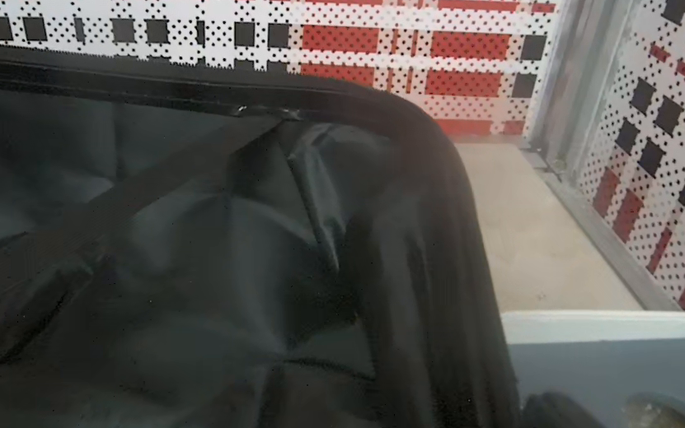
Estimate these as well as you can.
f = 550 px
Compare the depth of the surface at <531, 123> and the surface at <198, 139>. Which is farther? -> The surface at <531, 123>.
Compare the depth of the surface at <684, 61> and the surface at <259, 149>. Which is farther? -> The surface at <684, 61>.
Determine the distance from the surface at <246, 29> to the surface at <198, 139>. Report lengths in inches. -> Approx. 7.9 inches.
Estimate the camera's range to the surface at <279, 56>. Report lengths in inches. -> Approx. 19.1 inches.
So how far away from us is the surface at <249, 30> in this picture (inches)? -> Approx. 18.4 inches.
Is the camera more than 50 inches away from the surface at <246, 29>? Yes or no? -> No.
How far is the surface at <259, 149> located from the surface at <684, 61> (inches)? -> Approx. 12.5 inches.
